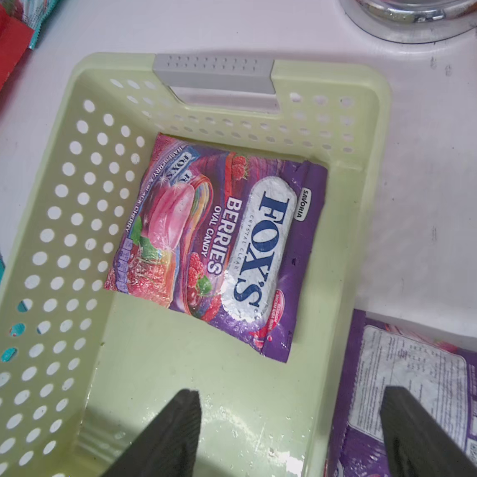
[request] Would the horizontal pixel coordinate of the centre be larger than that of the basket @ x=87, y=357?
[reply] yes
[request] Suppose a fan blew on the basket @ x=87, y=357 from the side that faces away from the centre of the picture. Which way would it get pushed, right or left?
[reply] right
